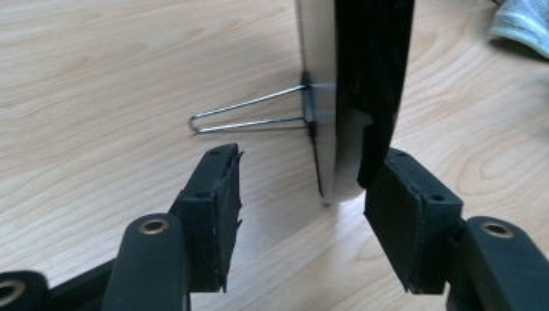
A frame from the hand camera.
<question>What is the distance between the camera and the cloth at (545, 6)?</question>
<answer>Roughly 27.3 cm from the viewpoint.</answer>
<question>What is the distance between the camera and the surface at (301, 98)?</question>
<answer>Roughly 22.9 cm from the viewpoint.</answer>
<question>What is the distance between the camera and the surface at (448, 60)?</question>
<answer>Roughly 27.3 cm from the viewpoint.</answer>
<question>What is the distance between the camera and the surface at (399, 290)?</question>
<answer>Roughly 15.1 cm from the viewpoint.</answer>
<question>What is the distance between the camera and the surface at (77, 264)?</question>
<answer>Roughly 14.9 cm from the viewpoint.</answer>
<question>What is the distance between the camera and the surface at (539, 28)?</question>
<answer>Roughly 27.2 cm from the viewpoint.</answer>
